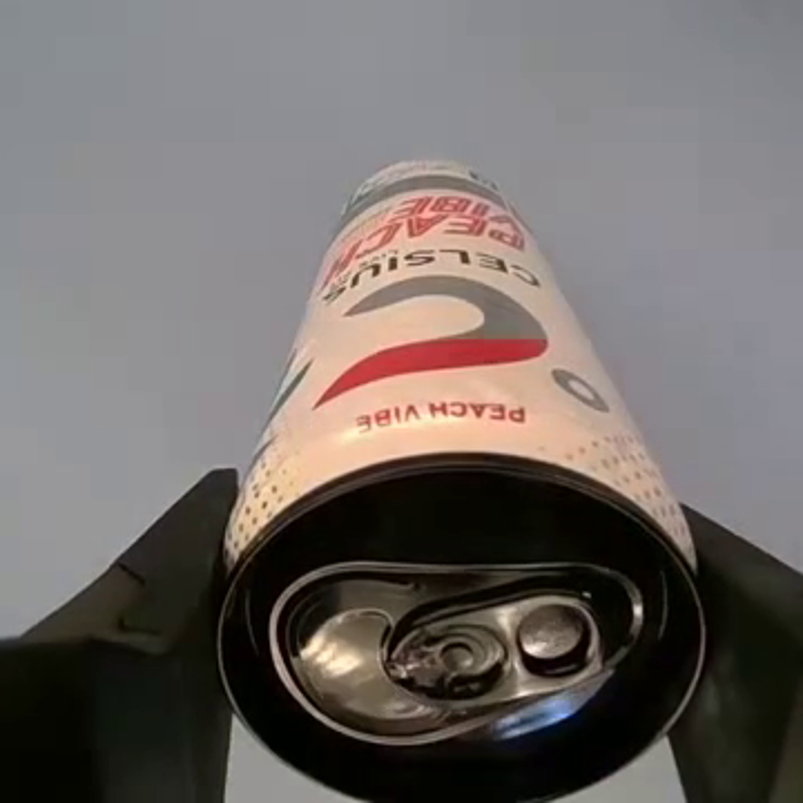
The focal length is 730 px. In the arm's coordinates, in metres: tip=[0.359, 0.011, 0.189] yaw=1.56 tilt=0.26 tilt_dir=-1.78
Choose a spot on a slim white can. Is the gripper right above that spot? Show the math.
Slim white can: at (456, 449)
Where the gripper would land: (454, 528)
Error right in the image ≈ 0.005 m
Error up in the image ≈ 0.026 m
Image right, in the arm's axes = (cos(yaw), sin(yaw)) = (cos(1.56), sin(1.56)) = (0.011, 1.000)
Image up, in the arm's axes = (-sin(yaw), cos(yaw)) = (-1.000, 0.011)
Move = error right × image right + error up × image up = 0.005 × (0.011, 1.000) + 0.026 × (-1.000, 0.011) = (-0.026, 0.005) m
Goal = tip + move = (0.359, 0.011) + (-0.026, 0.005) = (0.333, 0.016) m
Length of the move = √((-0.026)² + 0.005²) = 0.026 m
Lined up (within 0.02 m)? 0.026 ≥ 0.02, so no
